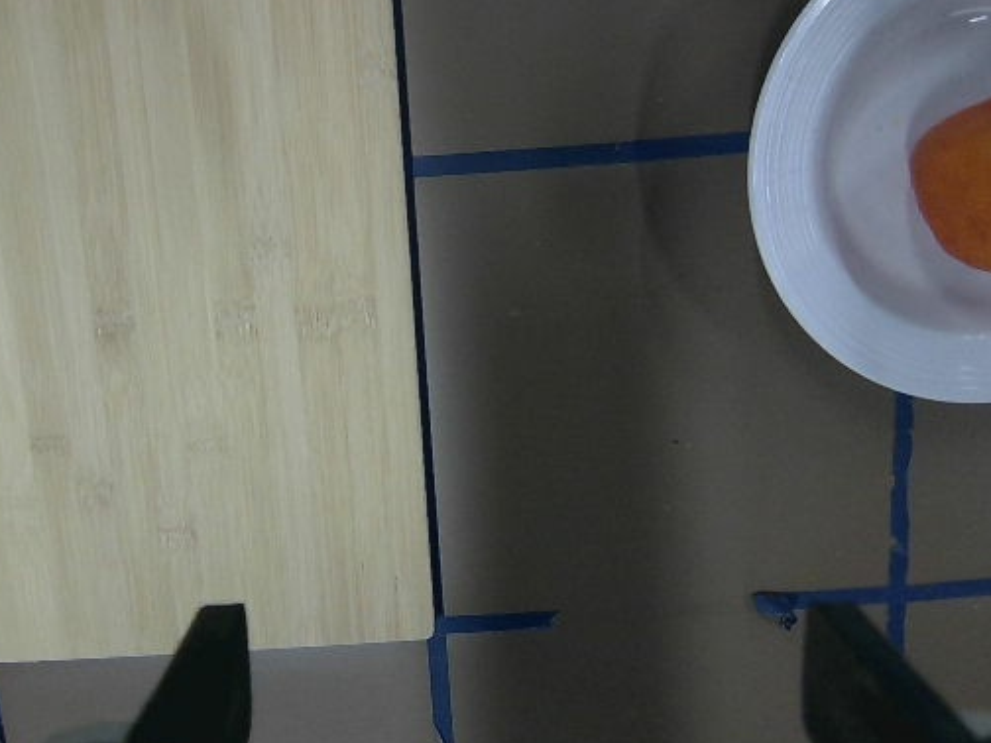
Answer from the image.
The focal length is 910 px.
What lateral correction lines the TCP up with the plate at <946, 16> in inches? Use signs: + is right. 8.2
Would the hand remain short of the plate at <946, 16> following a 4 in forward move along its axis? yes
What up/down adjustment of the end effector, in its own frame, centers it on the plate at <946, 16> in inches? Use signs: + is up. 6.1
